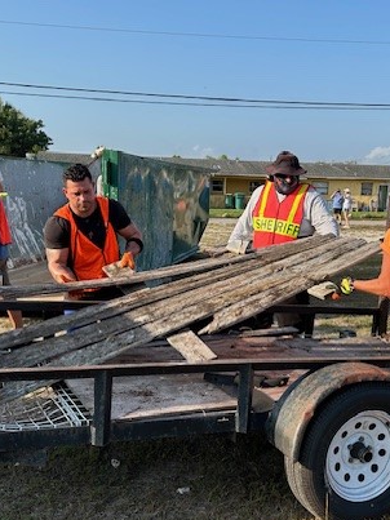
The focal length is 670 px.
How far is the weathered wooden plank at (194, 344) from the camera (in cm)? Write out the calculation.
Opposite edges: (166, 339), (217, 357)
Physical size ~ 27.9 cm
Apparent size = sqrt((217 - 166)**2 + (357 - 339)**2) = 54 px
Distance from the camera = focal length * physical size / apparent size = 670 * 27.9 / 54 = 346.2 cm
